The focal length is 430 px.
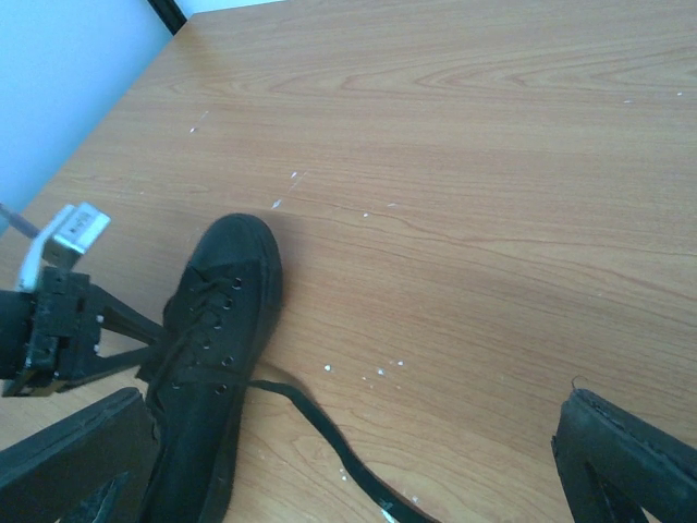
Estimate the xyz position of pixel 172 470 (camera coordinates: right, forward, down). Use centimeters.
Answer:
(-11.5, 27.4, 13.6)

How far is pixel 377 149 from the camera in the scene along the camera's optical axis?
42.4 cm

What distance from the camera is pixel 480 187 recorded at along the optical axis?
0.36 meters

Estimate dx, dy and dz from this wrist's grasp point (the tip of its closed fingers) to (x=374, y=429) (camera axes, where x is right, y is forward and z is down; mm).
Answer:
(16, 190, 80)

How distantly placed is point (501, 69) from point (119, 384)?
472mm

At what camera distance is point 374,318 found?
0.33 m

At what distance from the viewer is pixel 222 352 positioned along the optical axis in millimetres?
311

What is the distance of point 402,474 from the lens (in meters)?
0.27

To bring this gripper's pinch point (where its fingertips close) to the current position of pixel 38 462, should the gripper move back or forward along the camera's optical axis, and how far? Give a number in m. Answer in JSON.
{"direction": "back", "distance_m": 0.035}

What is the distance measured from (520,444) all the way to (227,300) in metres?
0.22

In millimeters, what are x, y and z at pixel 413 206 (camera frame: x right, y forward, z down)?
(56, 372, -47)

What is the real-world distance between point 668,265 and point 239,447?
0.32 meters

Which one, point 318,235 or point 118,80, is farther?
point 118,80

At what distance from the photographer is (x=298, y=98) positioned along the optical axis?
518mm

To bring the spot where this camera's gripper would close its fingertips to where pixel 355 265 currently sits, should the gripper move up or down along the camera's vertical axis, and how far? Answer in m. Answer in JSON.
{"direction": "up", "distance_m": 0.030}

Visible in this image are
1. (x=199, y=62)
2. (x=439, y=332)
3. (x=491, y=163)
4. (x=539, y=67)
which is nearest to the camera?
(x=439, y=332)

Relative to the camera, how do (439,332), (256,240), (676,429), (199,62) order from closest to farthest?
(676,429) → (439,332) → (256,240) → (199,62)

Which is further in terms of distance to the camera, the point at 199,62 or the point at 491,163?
the point at 199,62

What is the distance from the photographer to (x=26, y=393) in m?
0.28

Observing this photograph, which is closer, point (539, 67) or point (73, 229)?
point (73, 229)

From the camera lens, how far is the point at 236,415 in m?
0.31

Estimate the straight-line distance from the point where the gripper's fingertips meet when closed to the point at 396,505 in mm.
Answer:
199

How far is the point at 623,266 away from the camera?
0.937ft

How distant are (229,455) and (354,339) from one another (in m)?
0.12

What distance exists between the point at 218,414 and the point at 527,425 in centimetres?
20.1

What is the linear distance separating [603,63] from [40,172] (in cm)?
76.6

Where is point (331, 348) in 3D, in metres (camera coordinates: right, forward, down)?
(-0.013, 0.327, 0.067)
